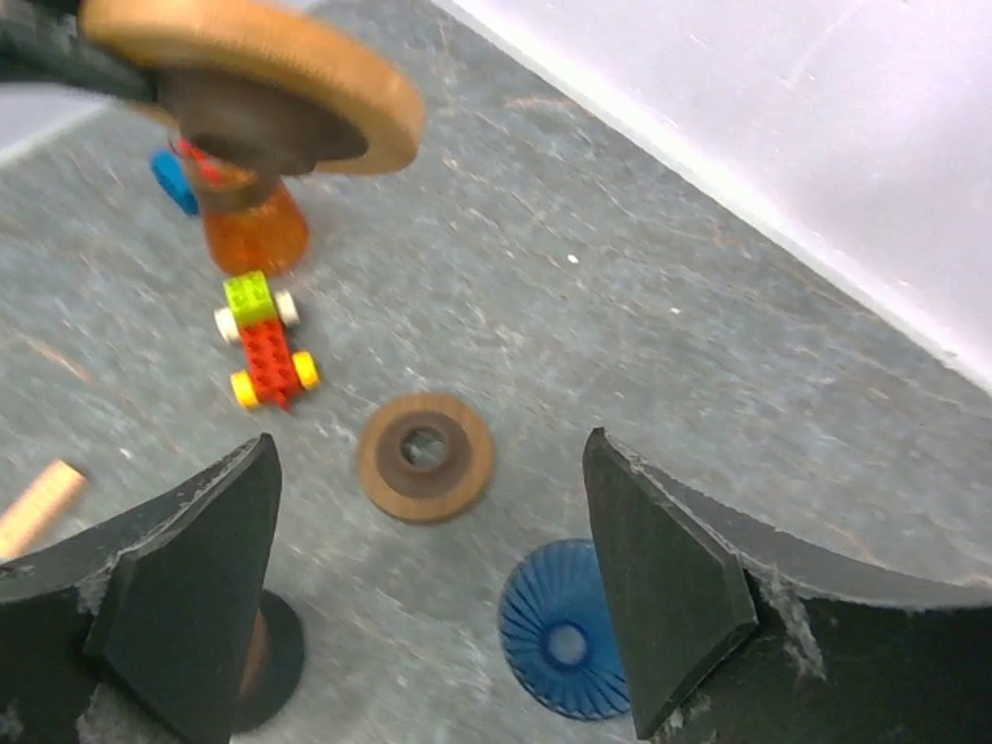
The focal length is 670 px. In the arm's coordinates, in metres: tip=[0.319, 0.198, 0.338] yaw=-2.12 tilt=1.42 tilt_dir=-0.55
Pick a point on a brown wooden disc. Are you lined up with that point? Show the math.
Brown wooden disc: at (420, 489)
Spot straight below the gripper: (446, 657)
Error right in the picture ≈ -0.017 m
Error up in the picture ≈ 0.109 m
Picture right, in the arm's axes = (cos(yaw), sin(yaw)) = (cos(-2.12), sin(-2.12)) = (-0.522, -0.853)
Picture up, in the arm's axes = (-sin(yaw), cos(yaw)) = (0.853, -0.522)
Move = error right × picture right + error up × picture up = -0.017 × (-0.522, -0.853) + 0.109 × (0.853, -0.522) = (0.102, -0.042) m
Target = tip + move = (0.319, 0.198) + (0.102, -0.042) = (0.421, 0.156) m
Distance to move = √(0.102² + (-0.042)²) = 0.110 m
Lined up (within 0.02 m)? 0.110 ≥ 0.02, so no
